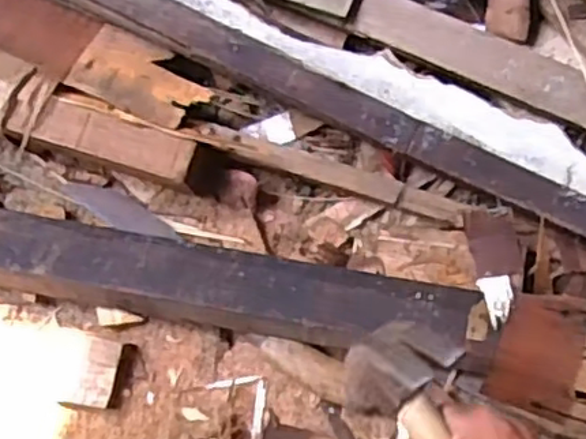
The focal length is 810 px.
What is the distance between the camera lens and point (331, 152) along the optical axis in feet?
2.523

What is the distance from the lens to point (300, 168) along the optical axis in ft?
2.421

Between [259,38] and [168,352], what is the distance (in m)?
0.288

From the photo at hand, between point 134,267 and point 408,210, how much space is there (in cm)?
24.5

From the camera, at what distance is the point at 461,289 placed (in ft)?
2.207

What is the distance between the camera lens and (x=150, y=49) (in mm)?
749

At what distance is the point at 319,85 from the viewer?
686 millimetres

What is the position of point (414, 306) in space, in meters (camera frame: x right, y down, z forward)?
(0.103, 0.072, 0.662)

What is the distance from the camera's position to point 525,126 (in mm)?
669

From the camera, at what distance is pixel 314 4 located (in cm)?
72.5

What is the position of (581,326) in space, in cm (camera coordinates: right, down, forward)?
(23.5, 8.7, 63.5)

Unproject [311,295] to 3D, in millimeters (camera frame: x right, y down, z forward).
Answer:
(17, 64, 686)

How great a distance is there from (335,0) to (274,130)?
13.4 centimetres

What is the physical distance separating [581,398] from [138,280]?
38.0 cm

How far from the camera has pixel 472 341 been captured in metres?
0.642

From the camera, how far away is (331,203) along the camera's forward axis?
0.769m
